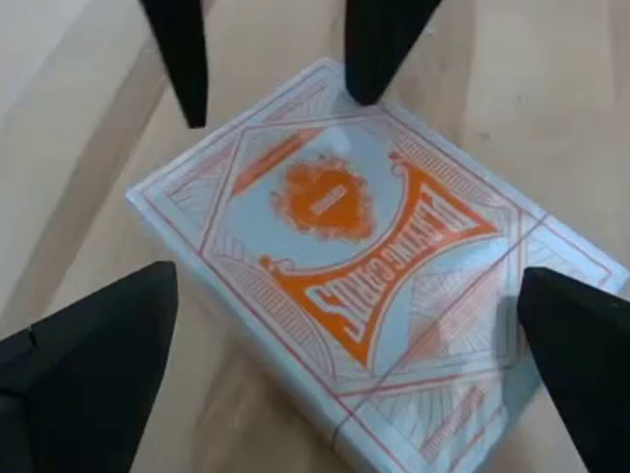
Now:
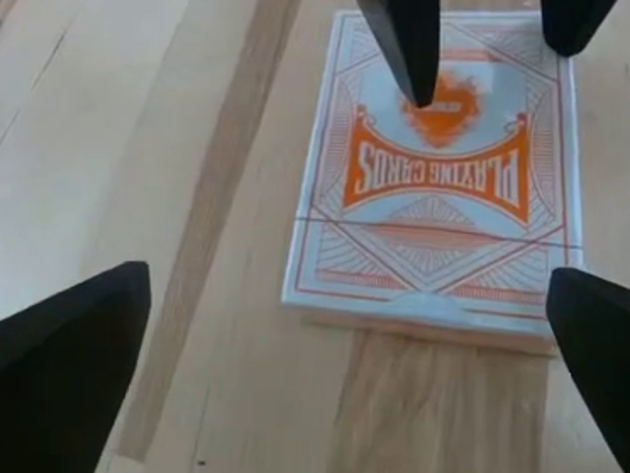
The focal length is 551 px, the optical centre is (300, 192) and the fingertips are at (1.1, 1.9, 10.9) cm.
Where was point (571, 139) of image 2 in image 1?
[459, 154]
